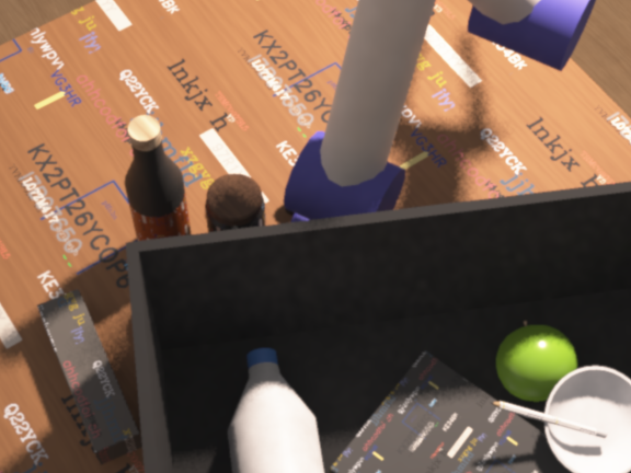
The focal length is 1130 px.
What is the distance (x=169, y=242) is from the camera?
1025mm

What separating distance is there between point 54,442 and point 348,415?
11.98 inches

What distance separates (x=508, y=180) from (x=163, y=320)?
45.1cm

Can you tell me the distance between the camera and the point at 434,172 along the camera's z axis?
1333mm

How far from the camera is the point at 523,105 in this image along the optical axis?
4.546 ft

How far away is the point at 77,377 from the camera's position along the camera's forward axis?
1.151m

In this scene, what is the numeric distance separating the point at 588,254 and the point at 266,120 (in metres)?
0.426

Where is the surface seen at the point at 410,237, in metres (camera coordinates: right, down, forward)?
(0.090, 0.001, 1.075)

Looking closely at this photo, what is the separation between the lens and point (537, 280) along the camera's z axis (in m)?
1.203

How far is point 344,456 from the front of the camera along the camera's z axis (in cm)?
112.1

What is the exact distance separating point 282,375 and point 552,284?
1.009 feet

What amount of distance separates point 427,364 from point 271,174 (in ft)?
1.009

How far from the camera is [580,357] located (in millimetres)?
1214

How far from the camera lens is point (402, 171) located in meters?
1.149

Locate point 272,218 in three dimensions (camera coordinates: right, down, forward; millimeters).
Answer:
(-50, -21, 1297)

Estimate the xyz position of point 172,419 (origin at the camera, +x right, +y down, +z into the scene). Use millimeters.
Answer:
(-148, 190, 1169)

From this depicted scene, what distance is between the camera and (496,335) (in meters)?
1.225
